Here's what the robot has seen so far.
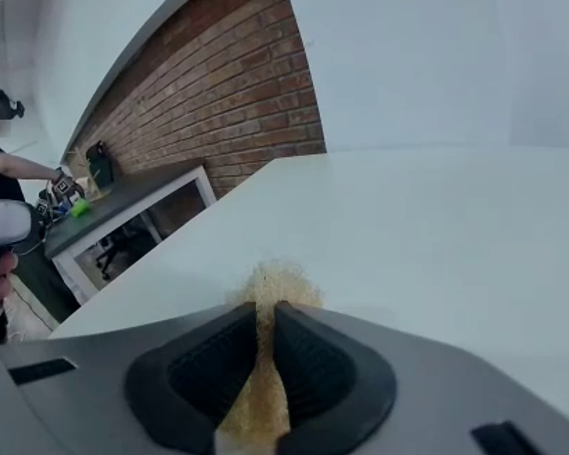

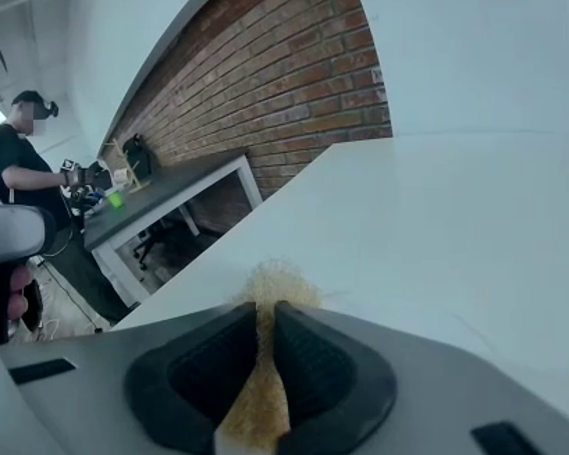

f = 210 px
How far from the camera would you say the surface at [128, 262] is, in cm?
194.1 centimeters
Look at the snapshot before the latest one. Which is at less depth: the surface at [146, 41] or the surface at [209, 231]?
the surface at [209, 231]
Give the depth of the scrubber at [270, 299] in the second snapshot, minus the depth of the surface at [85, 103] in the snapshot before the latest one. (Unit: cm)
-91.1 centimeters
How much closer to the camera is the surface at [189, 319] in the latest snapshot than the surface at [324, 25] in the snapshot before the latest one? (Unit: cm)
23.6 centimeters
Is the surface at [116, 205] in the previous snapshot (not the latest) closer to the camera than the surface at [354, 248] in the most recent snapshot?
nope
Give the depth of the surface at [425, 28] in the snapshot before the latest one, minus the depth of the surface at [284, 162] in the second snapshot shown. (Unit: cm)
-64.5 centimeters
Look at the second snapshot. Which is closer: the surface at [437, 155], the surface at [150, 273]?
the surface at [437, 155]
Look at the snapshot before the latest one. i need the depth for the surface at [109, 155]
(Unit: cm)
155.3 centimeters
